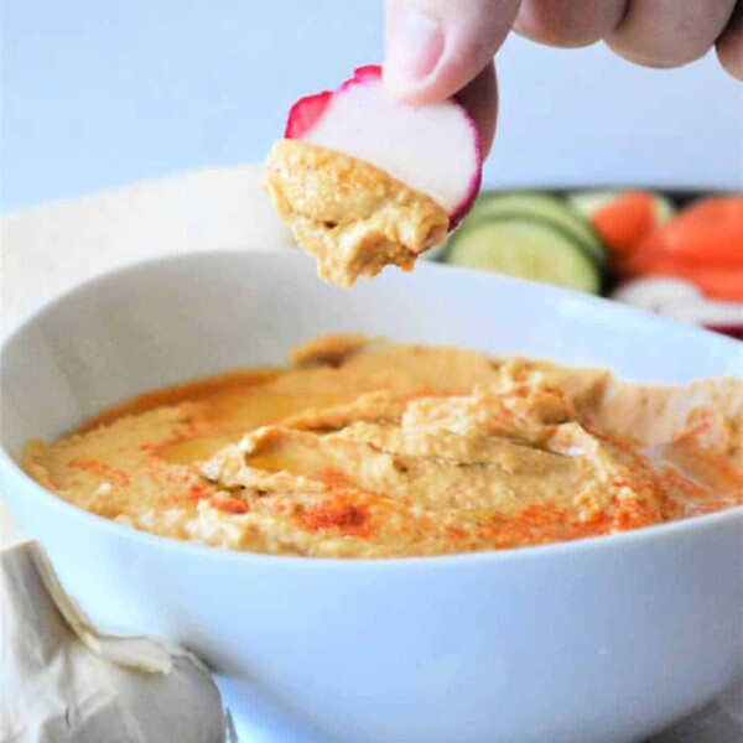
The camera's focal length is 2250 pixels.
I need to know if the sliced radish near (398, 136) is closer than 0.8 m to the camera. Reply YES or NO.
YES
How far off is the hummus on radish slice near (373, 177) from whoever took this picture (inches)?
about 15.5 in
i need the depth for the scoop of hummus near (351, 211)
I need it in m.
about 0.395 m
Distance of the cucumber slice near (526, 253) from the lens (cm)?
about 65.0 cm
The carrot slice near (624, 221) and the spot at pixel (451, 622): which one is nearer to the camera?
the spot at pixel (451, 622)
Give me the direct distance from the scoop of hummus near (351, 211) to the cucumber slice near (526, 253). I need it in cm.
about 25.9 cm
